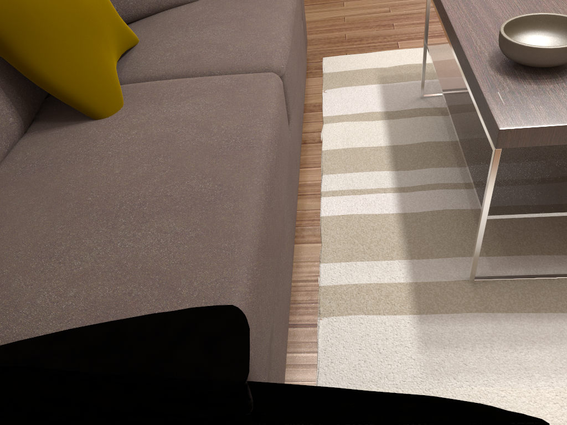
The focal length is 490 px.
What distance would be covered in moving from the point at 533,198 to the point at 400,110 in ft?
3.27

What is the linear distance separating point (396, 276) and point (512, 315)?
1.13 feet

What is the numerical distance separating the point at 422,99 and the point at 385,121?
0.24 m

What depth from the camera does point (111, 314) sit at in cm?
88

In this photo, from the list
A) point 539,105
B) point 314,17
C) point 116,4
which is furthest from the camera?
point 314,17

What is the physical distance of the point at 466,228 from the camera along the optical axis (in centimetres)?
166

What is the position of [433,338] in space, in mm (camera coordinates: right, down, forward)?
(421, 354, 1375)

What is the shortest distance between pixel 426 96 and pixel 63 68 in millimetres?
1596

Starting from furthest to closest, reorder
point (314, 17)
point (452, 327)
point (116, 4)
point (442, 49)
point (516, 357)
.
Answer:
point (314, 17) → point (442, 49) → point (116, 4) → point (452, 327) → point (516, 357)

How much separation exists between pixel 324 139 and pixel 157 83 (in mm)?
856

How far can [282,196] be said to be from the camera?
132cm

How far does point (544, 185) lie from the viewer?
1387 millimetres

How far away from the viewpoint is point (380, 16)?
306 cm

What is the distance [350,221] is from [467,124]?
51 centimetres

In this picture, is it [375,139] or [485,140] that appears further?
[375,139]

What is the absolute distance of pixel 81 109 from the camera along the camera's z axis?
1.35m

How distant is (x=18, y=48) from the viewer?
4.10 feet

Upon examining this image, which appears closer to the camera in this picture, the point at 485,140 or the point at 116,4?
the point at 485,140

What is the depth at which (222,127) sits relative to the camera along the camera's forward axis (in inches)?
50.0

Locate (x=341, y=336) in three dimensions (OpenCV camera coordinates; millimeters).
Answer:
(169, 359, 1423)

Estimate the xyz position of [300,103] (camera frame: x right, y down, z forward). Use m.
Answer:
(0.07, -0.46, 2.08)

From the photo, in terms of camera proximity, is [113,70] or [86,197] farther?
[113,70]

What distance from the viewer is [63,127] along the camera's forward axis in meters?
1.38
